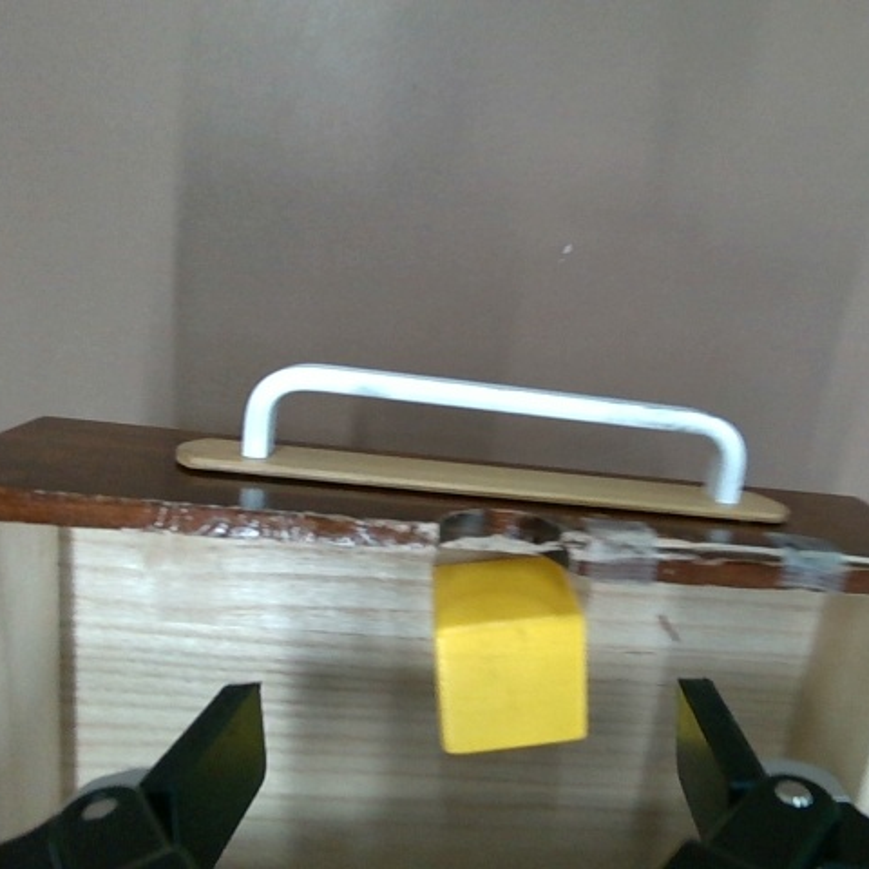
Query: Calling sorted(objects, key=lambda o: o.y) on pixel coordinates with y pointing down, which is last, the white handle at pixel [301, 379] or the yellow block at pixel [509, 620]?
Result: the yellow block
Query: If you reflected this image in a mirror held along its bottom edge, would the reflection show the yellow block at pixel [509, 620] to the right or left of the white handle at pixel [301, 379]?
Result: right
Query: Which side of the yellow block at pixel [509, 620], right or left, should a spoon go if it must sit between the yellow block at pixel [509, 620] and the white handle at pixel [301, 379] in the picture?
Result: left
